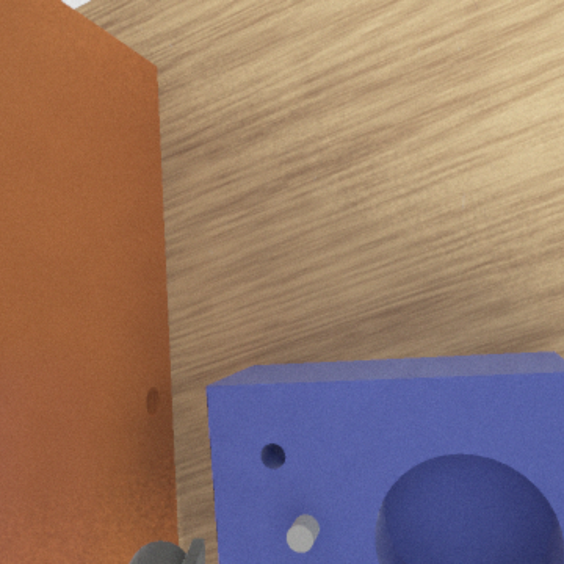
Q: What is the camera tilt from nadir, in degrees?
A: approx. 15 deg
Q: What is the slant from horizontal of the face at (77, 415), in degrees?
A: approx. 90 deg
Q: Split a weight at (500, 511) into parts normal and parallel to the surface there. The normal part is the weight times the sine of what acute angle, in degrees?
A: approx. 90 deg
